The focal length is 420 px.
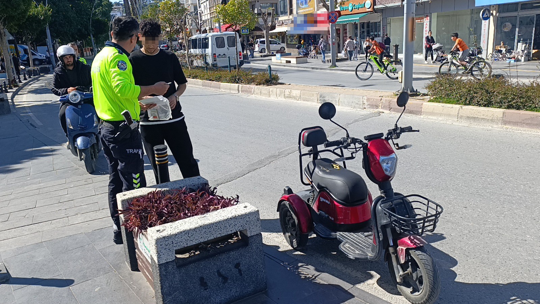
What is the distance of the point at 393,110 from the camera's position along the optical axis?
924cm

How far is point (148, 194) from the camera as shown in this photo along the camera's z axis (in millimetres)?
3283

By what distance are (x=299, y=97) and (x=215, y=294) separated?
30.7ft

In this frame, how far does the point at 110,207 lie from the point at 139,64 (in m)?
1.37

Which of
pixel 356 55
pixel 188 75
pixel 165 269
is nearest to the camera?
pixel 165 269

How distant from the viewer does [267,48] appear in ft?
127

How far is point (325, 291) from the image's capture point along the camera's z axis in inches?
121

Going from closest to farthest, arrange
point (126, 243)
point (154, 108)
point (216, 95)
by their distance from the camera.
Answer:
point (126, 243) → point (154, 108) → point (216, 95)

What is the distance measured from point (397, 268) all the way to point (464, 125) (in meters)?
5.73

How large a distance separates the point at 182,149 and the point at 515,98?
20.2 feet

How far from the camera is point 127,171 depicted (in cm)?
373

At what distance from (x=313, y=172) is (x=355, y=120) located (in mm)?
5492

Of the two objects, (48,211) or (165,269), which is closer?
(165,269)

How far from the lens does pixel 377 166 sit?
2922 millimetres

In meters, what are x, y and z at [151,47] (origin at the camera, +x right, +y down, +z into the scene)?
(-1.13, -1.00, 4.01)

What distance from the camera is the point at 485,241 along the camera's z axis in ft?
12.0

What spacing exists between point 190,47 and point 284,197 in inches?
991

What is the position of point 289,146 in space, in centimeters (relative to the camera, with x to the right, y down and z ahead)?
(33, -9, 714)

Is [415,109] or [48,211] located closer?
[48,211]

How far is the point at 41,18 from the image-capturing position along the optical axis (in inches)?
987

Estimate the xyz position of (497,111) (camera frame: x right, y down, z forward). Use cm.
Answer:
(398, -71, 736)

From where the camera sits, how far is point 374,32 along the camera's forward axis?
30.9 meters
